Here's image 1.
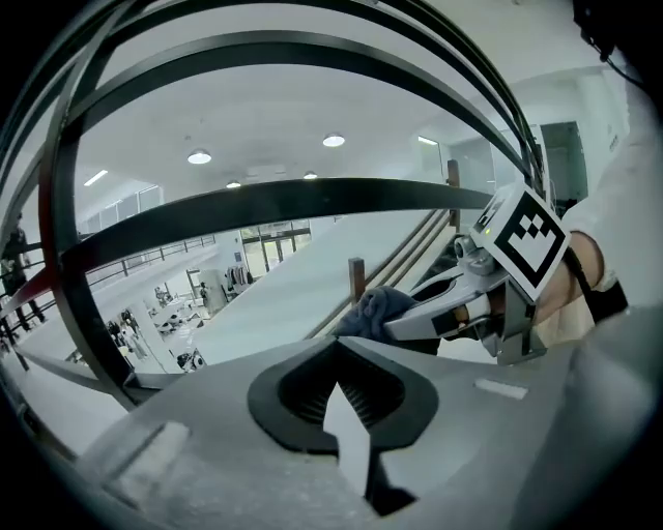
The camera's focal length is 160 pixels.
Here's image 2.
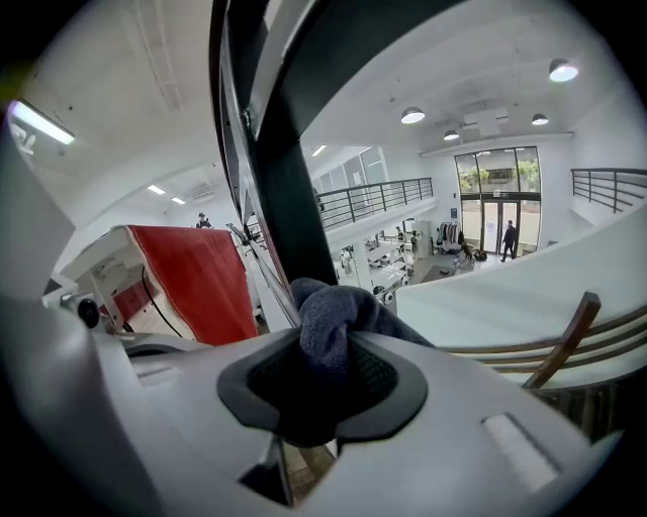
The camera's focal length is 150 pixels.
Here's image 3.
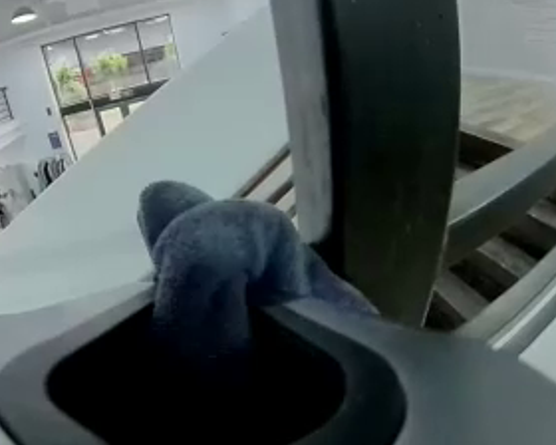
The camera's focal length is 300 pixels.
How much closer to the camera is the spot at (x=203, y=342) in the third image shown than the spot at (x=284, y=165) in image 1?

5.08 metres

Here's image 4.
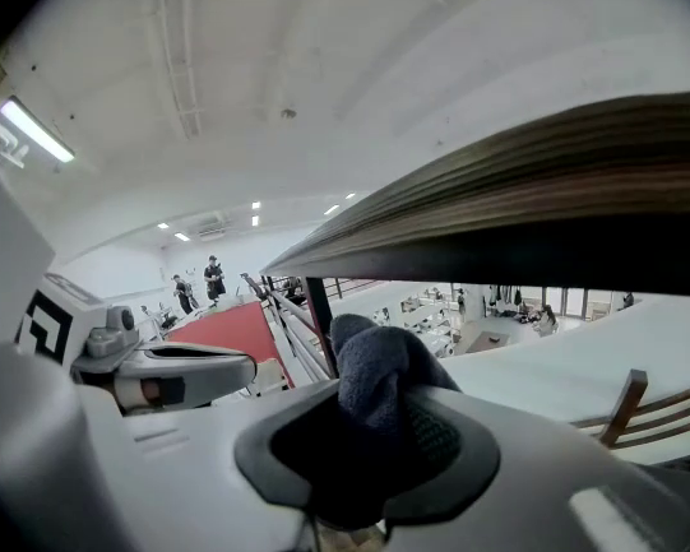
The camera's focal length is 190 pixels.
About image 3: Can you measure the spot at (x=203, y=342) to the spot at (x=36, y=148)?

8.11 metres

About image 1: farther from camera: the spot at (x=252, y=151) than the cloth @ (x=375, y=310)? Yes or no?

yes

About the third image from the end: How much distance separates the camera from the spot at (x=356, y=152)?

4.77 metres

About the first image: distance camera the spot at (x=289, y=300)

1.65 metres

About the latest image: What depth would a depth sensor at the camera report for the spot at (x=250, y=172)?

2.82 metres

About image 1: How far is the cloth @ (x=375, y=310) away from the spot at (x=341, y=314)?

1.76 metres

